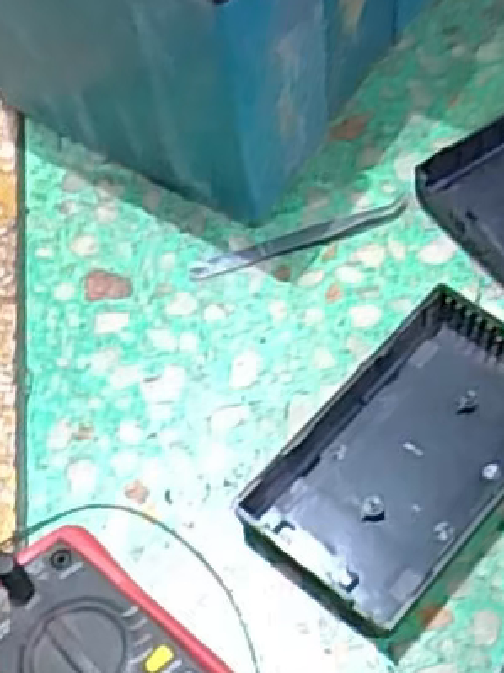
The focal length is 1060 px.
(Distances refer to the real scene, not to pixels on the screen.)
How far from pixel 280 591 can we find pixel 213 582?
0.03m

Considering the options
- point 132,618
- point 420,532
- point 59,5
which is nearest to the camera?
point 132,618

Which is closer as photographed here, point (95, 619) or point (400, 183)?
point (95, 619)

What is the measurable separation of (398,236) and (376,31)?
124 mm

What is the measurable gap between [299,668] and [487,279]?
21.9 centimetres

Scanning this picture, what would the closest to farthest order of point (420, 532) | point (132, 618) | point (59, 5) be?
point (132, 618), point (420, 532), point (59, 5)

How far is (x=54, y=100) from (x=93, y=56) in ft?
0.19

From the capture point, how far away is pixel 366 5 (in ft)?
1.88

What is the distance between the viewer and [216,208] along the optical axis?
1.885ft

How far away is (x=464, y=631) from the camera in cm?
43.9

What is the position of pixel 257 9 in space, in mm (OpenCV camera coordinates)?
(3, -136, 460)

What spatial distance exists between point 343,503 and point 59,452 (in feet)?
0.44

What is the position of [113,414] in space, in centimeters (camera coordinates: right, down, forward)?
(-6.6, 3.7, 50.9)

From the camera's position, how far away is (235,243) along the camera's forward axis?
1.835ft

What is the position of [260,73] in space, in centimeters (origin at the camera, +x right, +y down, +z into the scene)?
(0.4, -11.7, 48.9)

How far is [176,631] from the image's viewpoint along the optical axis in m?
0.41

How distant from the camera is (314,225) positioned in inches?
22.06

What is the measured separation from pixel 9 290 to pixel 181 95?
13.2cm

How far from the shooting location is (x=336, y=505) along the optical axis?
471mm

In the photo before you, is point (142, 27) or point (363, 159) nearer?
point (142, 27)

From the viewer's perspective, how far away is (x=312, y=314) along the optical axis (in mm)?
534

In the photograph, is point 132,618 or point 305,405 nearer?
point 132,618

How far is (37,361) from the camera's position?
0.53 meters
